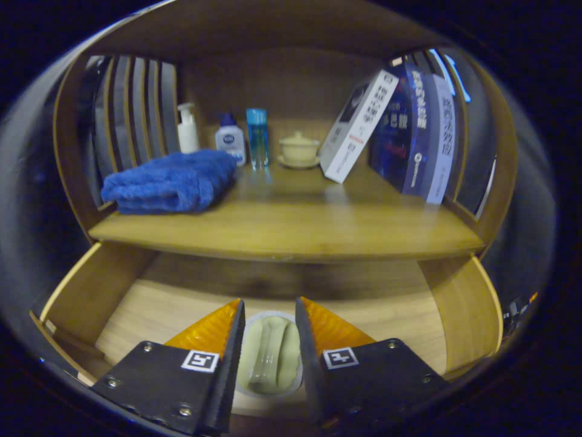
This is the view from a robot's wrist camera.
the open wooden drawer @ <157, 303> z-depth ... 217 mm
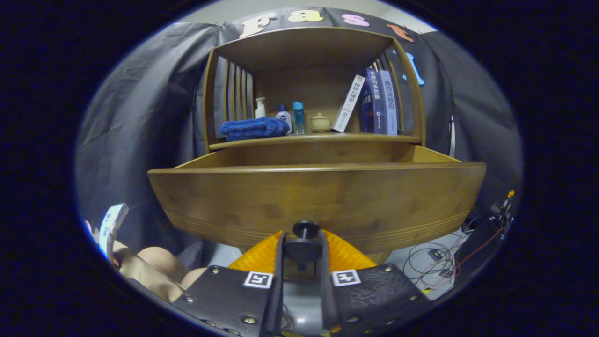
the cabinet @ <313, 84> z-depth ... 566 mm
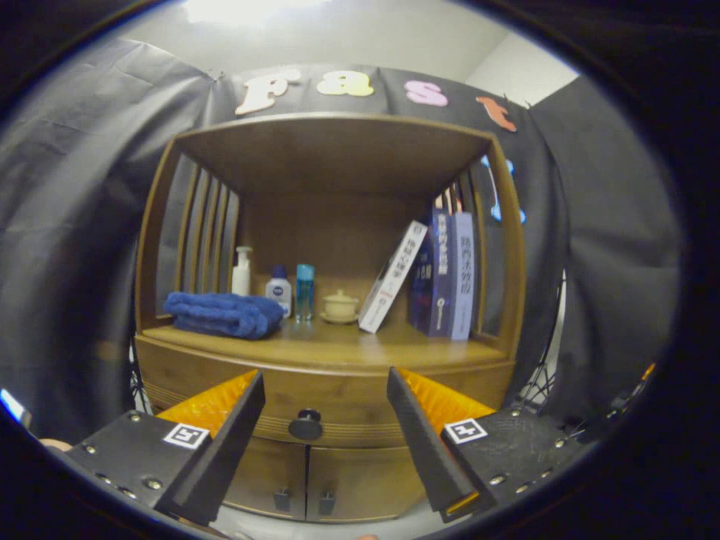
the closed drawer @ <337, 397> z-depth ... 244 mm
